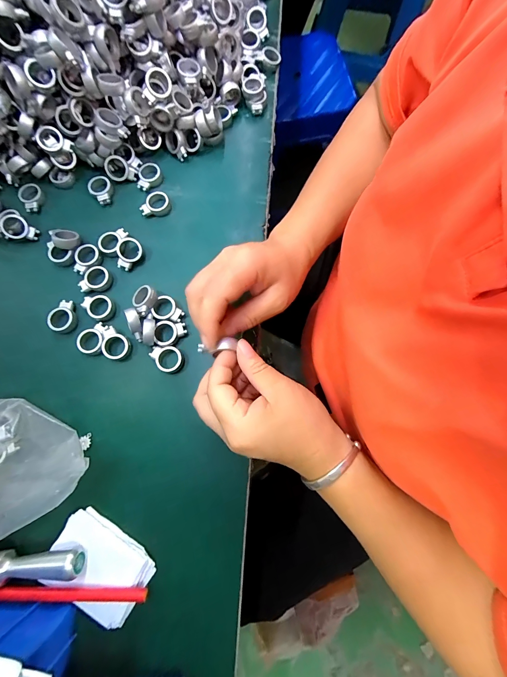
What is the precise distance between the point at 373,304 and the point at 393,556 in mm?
169

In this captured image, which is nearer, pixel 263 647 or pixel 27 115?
pixel 27 115

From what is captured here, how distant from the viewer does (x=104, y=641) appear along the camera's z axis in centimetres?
24.0

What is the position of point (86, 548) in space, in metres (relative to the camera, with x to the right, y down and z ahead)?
(-0.141, 0.177, 0.248)

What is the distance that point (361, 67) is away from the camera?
3.228 ft

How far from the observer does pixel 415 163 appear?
170mm

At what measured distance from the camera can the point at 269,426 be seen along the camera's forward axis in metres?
0.20

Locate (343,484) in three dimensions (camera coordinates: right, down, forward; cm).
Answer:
(6.1, 9.9, 19.9)

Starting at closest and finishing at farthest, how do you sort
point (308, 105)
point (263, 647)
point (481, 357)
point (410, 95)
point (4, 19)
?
point (481, 357), point (410, 95), point (4, 19), point (263, 647), point (308, 105)

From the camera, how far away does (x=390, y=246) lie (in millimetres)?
193

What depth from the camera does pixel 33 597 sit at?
0.758 feet

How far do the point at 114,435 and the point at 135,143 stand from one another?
332mm

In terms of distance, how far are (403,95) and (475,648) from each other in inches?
14.62

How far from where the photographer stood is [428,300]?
0.17m

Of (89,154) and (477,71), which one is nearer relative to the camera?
(477,71)

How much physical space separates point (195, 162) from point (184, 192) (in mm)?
44

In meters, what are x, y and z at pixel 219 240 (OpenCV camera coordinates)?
(-0.039, -0.112, 0.336)

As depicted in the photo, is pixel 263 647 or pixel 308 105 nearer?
pixel 263 647

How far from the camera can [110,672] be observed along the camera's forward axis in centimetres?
23.3

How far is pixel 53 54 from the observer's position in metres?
0.27

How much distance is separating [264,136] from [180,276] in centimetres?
20.7

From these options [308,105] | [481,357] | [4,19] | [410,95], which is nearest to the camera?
[481,357]

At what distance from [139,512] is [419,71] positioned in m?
0.41
